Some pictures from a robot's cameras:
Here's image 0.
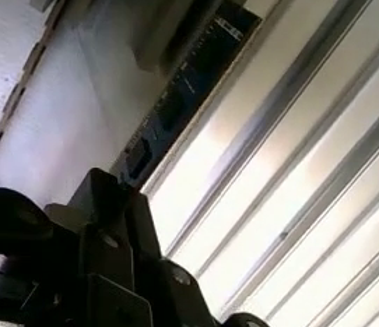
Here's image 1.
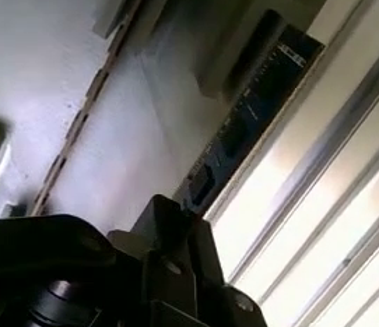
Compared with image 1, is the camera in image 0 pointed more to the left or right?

Right.

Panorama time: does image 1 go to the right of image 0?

No.

